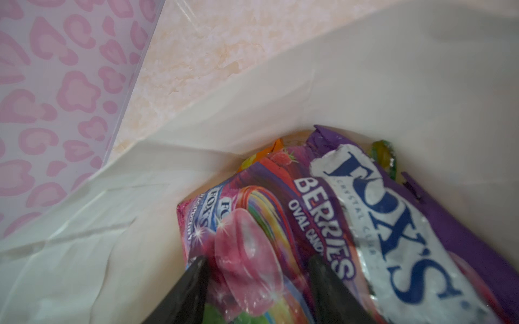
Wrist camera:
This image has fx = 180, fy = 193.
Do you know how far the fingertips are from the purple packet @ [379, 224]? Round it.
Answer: 6cm
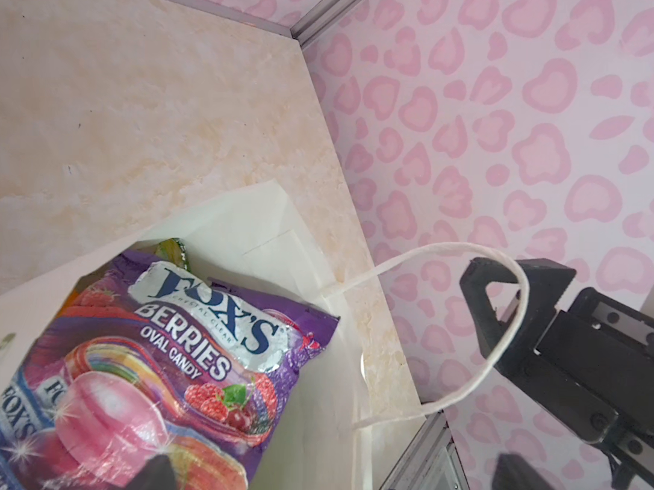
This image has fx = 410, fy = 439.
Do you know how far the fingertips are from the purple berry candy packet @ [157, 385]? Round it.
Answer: 11cm
